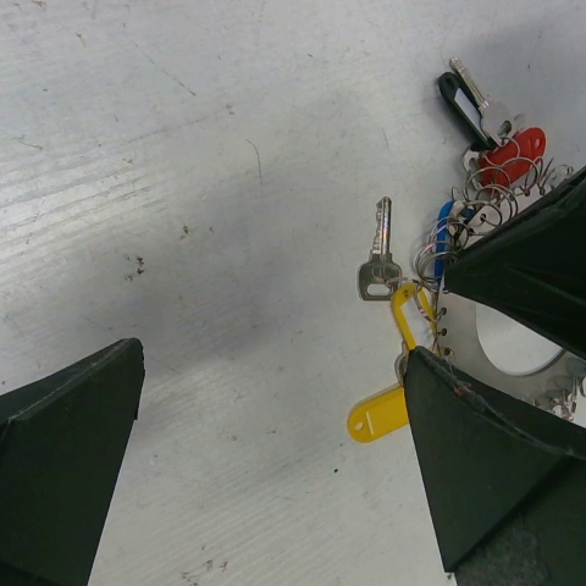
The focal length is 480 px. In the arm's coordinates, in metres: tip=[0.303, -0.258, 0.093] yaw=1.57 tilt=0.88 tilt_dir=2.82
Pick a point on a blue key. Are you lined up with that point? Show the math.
Blue key: pixel (446, 226)
Where the gripper would land if lowered straight down: (218, 324)
Error right in the picture ~ 0.120 m
Error up in the picture ~ 0.049 m
Picture right, in the arm's axes = (cos(yaw), sin(yaw)) = (cos(1.57), sin(1.57)) = (0.001, 1.000)
Picture up, in the arm's axes = (-sin(yaw), cos(yaw)) = (-1.000, 0.001)
Move = error right * picture right + error up * picture up = 0.120 * (0.001, 1.000) + 0.049 * (-1.000, 0.001) = (-0.049, 0.120) m
New position = tip + move = (0.303, -0.258) + (-0.049, 0.120) = (0.254, -0.138) m
Distance to move = sqrt((-0.049)**2 + 0.120**2) = 0.130 m
Lined up (within 0.02 m)? 0.130 >= 0.02, so no
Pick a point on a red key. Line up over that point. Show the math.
Red key: pixel (509, 153)
Where the gripper would land if lowered straight down: (218, 324)
Error right in the picture ~ 0.159 m
Error up in the picture ~ 0.090 m
Picture right, in the arm's axes = (cos(yaw), sin(yaw)) = (cos(1.57), sin(1.57)) = (0.001, 1.000)
Picture up, in the arm's axes = (-sin(yaw), cos(yaw)) = (-1.000, 0.001)
Move = error right * picture right + error up * picture up = 0.159 * (0.001, 1.000) + 0.090 * (-1.000, 0.001) = (-0.090, 0.159) m
New position = tip + move = (0.303, -0.258) + (-0.090, 0.159) = (0.213, -0.099) m
Distance to move = sqrt((-0.090)**2 + 0.159**2) = 0.183 m
Lined up to begin with (within 0.02 m)? 0.183 >= 0.02, so no
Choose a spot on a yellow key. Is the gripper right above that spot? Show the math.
Yellow key: pixel (376, 415)
Where the gripper would land if lowered straight down: (218, 324)
Error right in the picture ~ 0.085 m
Error up in the picture ~ -0.052 m
Picture right, in the arm's axes = (cos(yaw), sin(yaw)) = (cos(1.57), sin(1.57)) = (0.001, 1.000)
Picture up, in the arm's axes = (-sin(yaw), cos(yaw)) = (-1.000, 0.001)
Move = error right * picture right + error up * picture up = 0.085 * (0.001, 1.000) + (-0.052) * (-1.000, 0.001) = (0.052, 0.085) m
New position = tip + move = (0.303, -0.258) + (0.052, 0.085) = (0.355, -0.173) m
Distance to move = sqrt(0.052**2 + 0.085**2) = 0.100 m
Lined up (within 0.02 m)? 0.100 >= 0.02, so no
